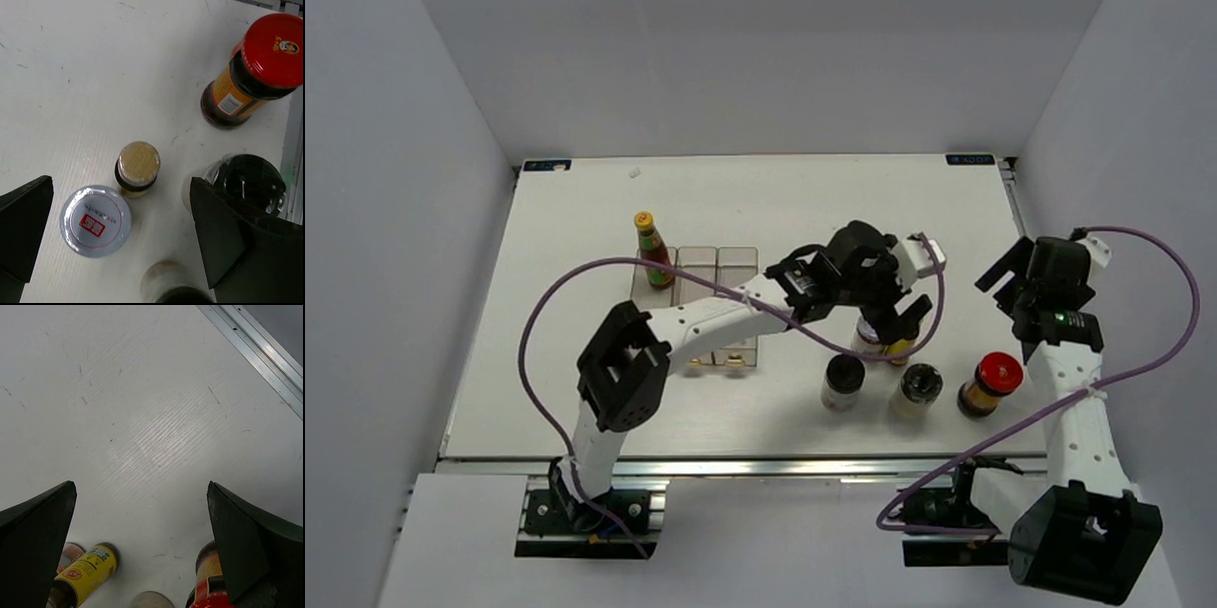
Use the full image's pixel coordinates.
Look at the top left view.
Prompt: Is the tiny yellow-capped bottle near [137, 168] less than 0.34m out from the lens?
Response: Yes

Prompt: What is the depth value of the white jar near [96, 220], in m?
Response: 0.206m

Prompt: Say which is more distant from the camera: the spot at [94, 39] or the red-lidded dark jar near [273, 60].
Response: The spot at [94, 39]

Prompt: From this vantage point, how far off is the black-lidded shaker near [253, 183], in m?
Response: 0.208m

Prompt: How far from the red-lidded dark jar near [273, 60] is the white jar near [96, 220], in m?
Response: 0.195m

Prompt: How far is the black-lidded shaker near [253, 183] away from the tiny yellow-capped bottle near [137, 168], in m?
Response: 0.104m

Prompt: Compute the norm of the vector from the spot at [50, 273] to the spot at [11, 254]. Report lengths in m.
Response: 0.221m

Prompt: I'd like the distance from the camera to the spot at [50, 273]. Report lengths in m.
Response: 0.279m

